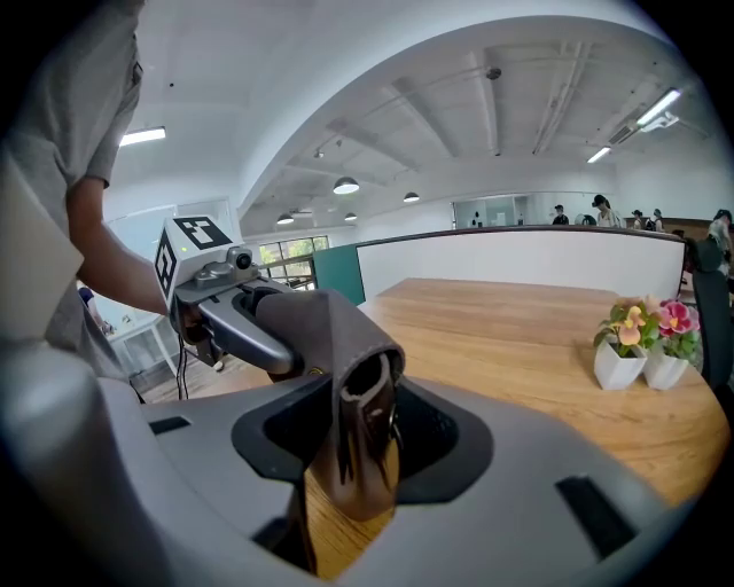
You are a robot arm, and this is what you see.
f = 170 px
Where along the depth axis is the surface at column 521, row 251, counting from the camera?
Approx. 59.0 cm.
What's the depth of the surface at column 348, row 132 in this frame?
Approx. 293.6 cm.
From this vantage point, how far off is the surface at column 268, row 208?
Approx. 488.7 cm.
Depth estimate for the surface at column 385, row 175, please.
Approx. 526.5 cm.
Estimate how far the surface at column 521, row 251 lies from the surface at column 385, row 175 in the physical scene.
Approx. 597.4 cm.
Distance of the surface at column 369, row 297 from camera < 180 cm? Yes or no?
Yes.
